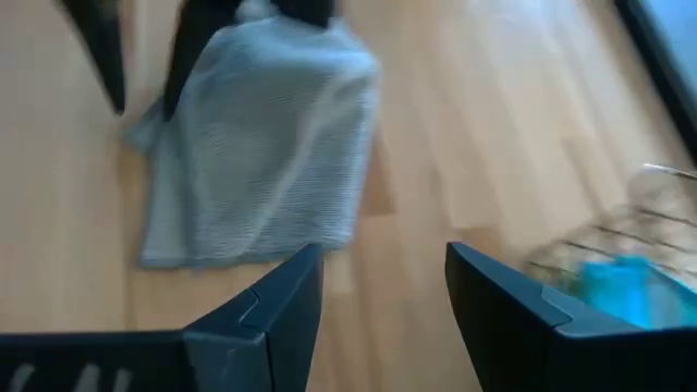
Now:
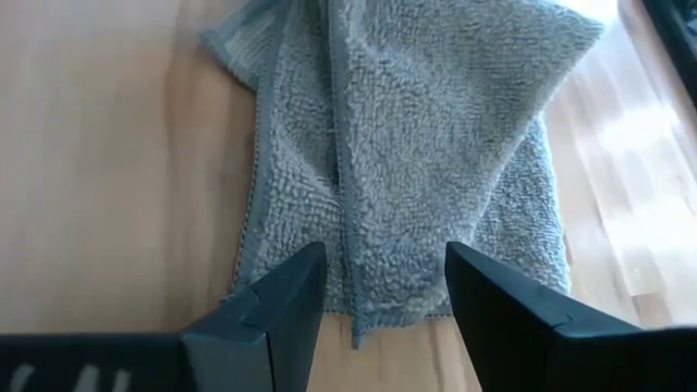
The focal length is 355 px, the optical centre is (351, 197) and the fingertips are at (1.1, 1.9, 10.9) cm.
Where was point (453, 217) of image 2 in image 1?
[255, 209]
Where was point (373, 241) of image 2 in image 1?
[204, 227]
